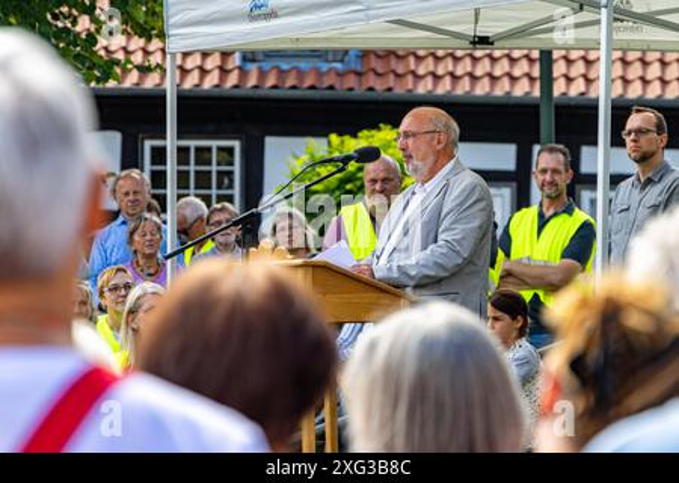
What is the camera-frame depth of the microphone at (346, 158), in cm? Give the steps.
Opposite edges: (317, 163), (380, 149)
Real size across the line of sight ≈ 27.7 cm
Size in the image = √((380 - 317)² + (163 - 149)²) = 65 px
Focal length ≈ 2410 px
Distance from the camera = focal length · real size / size in the image = 2410 · 27.7 / 65 = 1027.0 cm
